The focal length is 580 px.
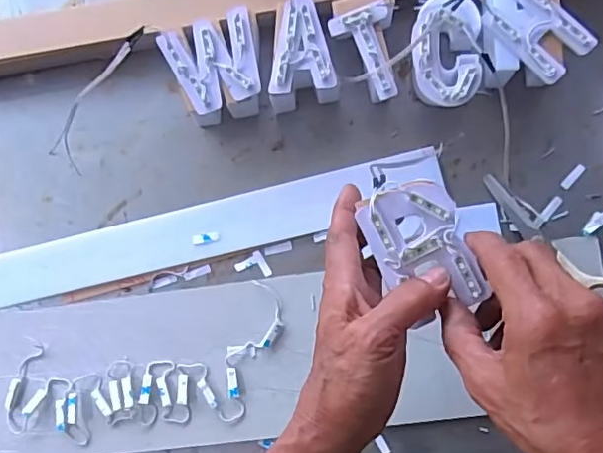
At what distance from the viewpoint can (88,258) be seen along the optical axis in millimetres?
533

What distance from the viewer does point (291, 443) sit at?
33.3cm

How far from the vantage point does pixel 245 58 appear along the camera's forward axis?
0.507 m

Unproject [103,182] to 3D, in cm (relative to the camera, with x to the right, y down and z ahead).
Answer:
(-18.7, -4.1, 54.6)

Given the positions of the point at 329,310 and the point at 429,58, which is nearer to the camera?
the point at 329,310

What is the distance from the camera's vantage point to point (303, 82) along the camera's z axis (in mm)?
511

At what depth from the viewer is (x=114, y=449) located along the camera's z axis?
1.644 ft

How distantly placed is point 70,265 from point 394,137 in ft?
1.063

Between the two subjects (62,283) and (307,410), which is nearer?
(307,410)

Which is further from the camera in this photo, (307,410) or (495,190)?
(495,190)

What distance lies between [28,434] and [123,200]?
0.750ft

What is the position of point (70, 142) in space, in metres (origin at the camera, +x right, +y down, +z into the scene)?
(-0.216, -0.078, 0.541)

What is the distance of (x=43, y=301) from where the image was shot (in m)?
0.533

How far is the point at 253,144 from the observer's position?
0.542 meters

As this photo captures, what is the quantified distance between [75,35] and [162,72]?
88 millimetres

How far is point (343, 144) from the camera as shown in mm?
537

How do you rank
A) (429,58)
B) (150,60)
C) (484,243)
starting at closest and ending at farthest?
(484,243) → (429,58) → (150,60)

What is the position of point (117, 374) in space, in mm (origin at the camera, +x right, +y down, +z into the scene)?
(-164, 132, 506)

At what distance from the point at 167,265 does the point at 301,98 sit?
19.9 centimetres

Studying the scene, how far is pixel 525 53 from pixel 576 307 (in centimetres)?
27.7

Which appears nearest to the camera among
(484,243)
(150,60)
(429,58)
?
(484,243)

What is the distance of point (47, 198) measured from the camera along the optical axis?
548mm

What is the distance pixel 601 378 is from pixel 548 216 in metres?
0.254
